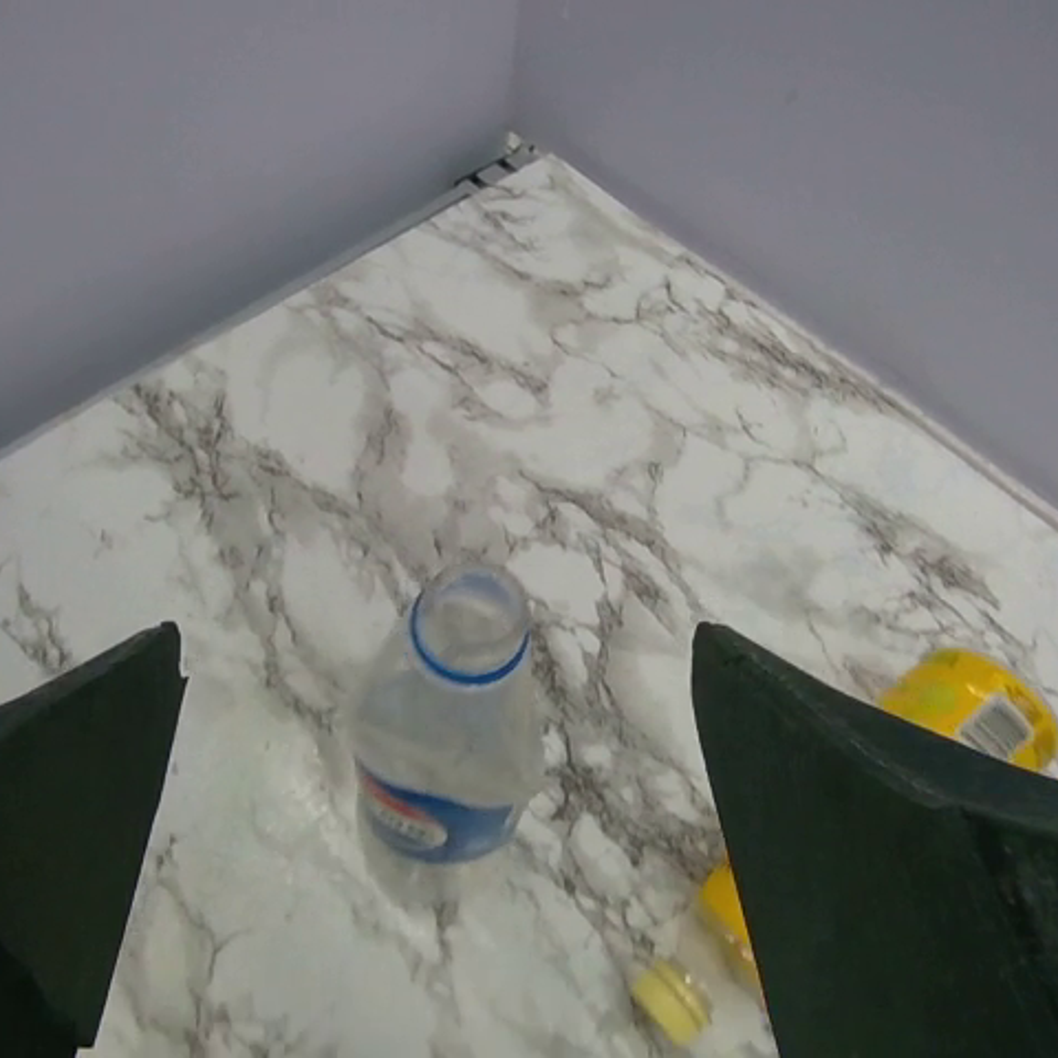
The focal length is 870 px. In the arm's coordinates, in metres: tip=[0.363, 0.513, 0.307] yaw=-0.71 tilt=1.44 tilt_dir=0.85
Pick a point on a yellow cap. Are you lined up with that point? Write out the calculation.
Yellow cap: pixel (664, 992)
Spot straight below the gripper: (424, 918)
Offset right in the image ≈ 0.097 m
Offset up in the image ≈ -0.034 m
Image right, in the arm's axes = (cos(yaw), sin(yaw)) = (cos(-0.71), sin(-0.71)) = (0.758, -0.652)
Image up, in the arm's axes = (-sin(yaw), cos(yaw)) = (0.652, 0.758)
Move = offset right × image right + offset up × image up = 0.097 × (0.758, -0.652) + (-0.034) × (0.652, 0.758) = (0.051, -0.089) m
Target = tip + move = (0.363, 0.513) + (0.051, -0.089) = (0.414, 0.424) m
Distance to move = √(0.051² + (-0.089)²) = 0.103 m
Lined up (within 0.02 m)? 0.103 ≥ 0.02, so no
